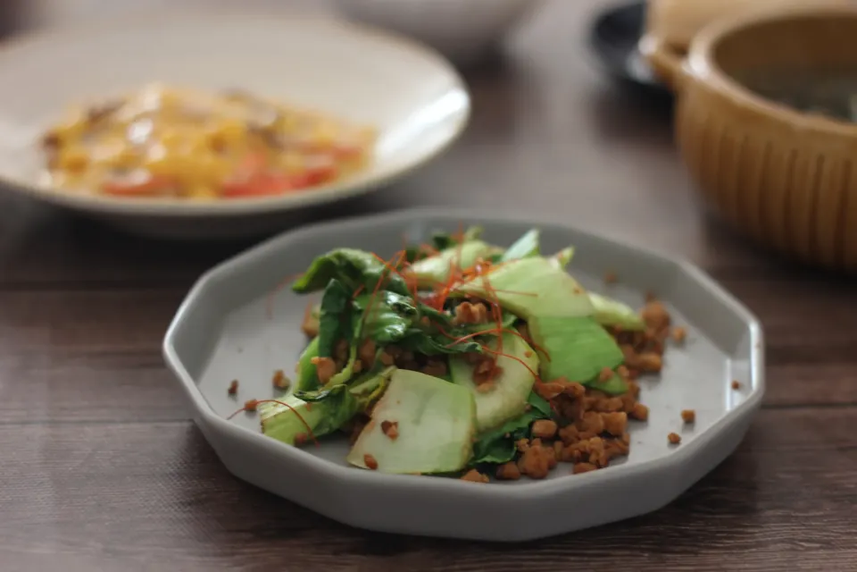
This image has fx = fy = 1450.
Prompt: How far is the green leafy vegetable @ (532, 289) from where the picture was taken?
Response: The camera is 52.7 centimeters from the green leafy vegetable @ (532, 289).

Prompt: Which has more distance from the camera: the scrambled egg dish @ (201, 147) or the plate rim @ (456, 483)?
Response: The scrambled egg dish is deeper.

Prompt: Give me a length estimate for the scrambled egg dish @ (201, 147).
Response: About 15.1 centimeters.

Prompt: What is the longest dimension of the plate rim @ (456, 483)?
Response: 20.4 centimeters, roughly.

